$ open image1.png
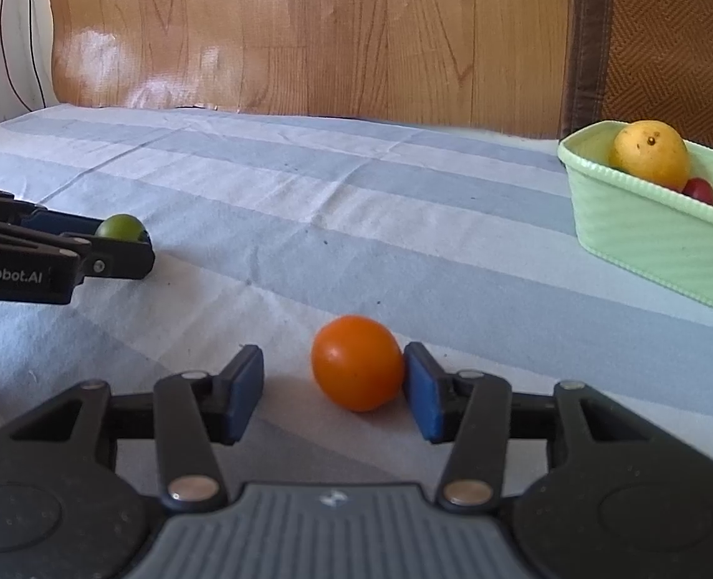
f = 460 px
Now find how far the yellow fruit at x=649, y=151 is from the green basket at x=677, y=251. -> I get 10.5 cm.
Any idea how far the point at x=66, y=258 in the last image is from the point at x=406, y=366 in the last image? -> Approximately 12.2 cm.
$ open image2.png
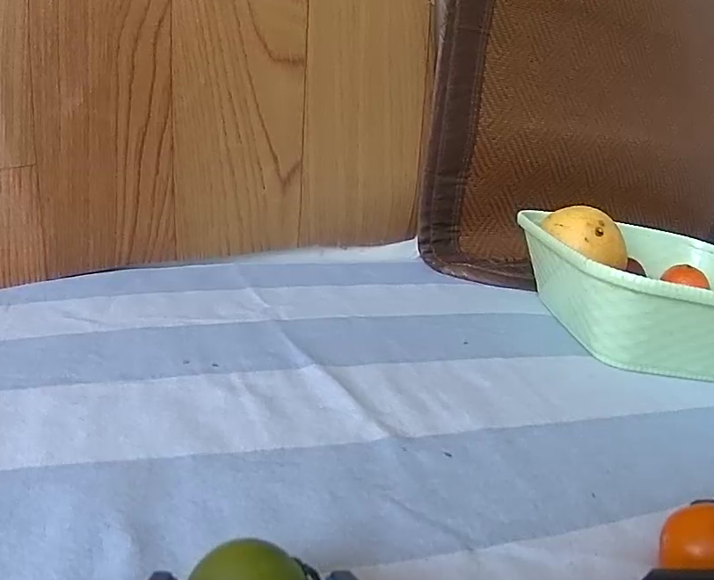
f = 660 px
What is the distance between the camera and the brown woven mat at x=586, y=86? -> About 50.5 cm.
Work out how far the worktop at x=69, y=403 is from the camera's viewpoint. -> About 24.3 cm.
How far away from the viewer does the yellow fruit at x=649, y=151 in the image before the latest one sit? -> Depth: 26.1 cm.
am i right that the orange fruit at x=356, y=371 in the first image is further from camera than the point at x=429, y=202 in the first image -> No
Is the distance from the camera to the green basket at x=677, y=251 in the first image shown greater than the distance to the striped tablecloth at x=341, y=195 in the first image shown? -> No
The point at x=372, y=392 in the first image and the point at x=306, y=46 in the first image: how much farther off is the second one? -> That's about 31.0 cm.
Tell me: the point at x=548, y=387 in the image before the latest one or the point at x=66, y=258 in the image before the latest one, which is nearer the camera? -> It looks like the point at x=66, y=258 in the image before the latest one is nearer.
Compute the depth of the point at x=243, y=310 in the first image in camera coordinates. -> Around 20.2 cm.
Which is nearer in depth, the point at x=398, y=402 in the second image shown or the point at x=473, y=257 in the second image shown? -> The point at x=398, y=402 in the second image shown is closer.
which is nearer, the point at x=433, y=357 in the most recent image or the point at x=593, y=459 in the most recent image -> Closer: the point at x=593, y=459 in the most recent image
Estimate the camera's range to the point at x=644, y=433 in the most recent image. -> 27.0 cm or so.
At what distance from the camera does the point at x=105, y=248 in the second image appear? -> The depth is 42.2 cm.
